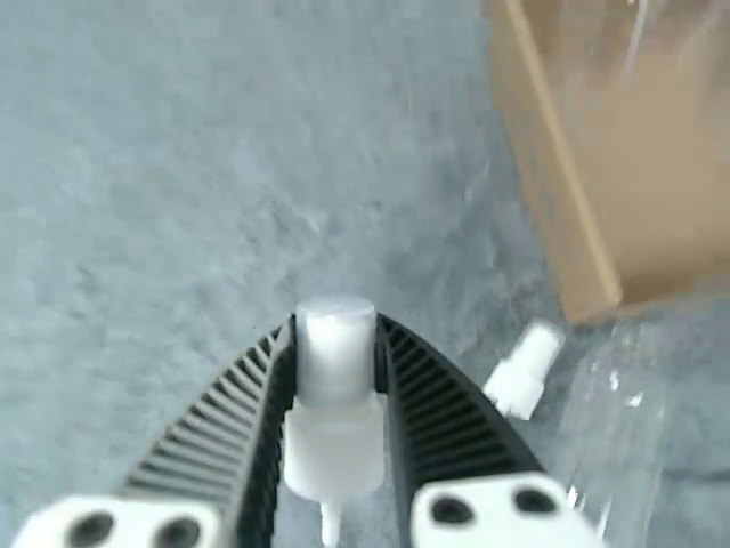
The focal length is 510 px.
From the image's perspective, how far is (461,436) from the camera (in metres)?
0.093

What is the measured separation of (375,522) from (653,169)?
0.213 metres

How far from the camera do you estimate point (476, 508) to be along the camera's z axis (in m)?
0.074

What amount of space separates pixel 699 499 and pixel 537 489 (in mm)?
182

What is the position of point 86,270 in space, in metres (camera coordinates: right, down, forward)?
(-0.137, -0.004, 0.256)

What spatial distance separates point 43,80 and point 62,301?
0.415 feet

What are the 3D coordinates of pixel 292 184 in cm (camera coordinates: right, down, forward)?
(-3.6, -4.7, 25.7)

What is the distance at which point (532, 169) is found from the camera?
24.1 centimetres

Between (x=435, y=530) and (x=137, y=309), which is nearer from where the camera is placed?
(x=435, y=530)

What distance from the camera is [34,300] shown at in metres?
0.254

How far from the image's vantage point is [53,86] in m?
0.281

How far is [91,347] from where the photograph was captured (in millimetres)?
247

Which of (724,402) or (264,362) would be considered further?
(724,402)

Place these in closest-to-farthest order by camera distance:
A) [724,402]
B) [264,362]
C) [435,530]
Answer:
[435,530], [264,362], [724,402]

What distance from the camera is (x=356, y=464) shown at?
130 mm

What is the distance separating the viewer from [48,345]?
9.78 inches

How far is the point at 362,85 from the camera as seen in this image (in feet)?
0.875

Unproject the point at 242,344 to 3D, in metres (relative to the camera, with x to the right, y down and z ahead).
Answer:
(-0.057, 0.031, 0.241)

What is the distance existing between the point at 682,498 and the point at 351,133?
0.719ft

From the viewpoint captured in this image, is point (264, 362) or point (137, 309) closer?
point (264, 362)

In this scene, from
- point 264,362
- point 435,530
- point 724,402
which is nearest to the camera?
point 435,530

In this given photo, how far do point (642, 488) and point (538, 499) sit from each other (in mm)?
170

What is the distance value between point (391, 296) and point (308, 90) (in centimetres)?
11.8
